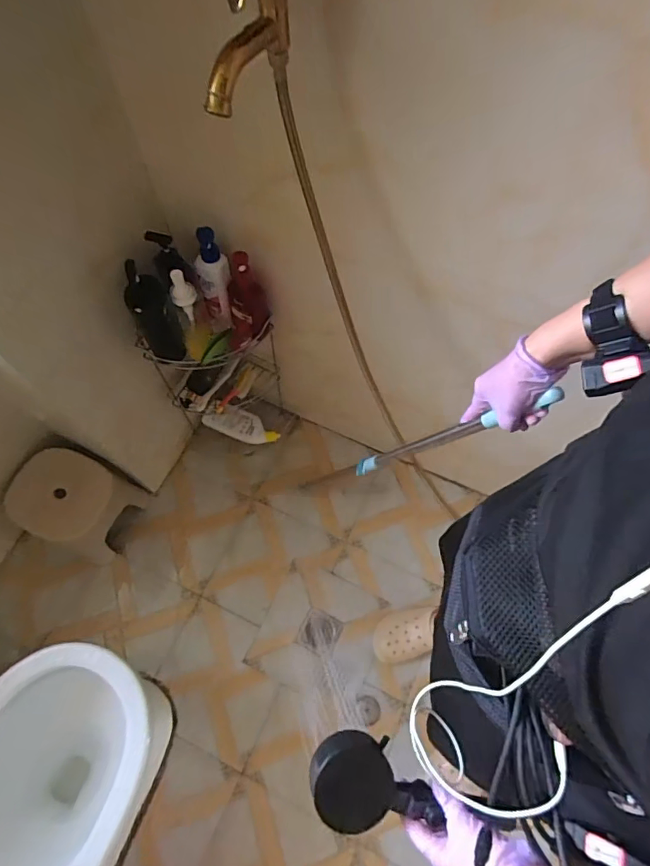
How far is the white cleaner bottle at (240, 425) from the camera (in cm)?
141.7
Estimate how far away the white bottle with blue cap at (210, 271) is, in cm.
93.3
